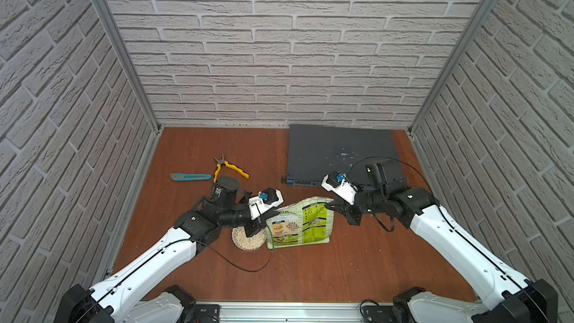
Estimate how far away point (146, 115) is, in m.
1.186
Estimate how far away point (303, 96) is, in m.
1.143
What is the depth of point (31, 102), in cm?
61.1
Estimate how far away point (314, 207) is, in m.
0.773
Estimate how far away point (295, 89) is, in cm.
111.7
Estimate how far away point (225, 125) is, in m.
1.268
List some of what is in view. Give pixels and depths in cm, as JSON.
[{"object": "teal handled tool", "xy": [176, 177], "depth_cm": 104.7}]
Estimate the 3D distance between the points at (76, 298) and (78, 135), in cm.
51.1
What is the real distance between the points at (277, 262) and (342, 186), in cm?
35.8
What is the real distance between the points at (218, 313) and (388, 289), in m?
0.507
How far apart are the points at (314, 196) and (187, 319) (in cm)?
44.3
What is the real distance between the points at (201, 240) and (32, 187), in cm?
42.1
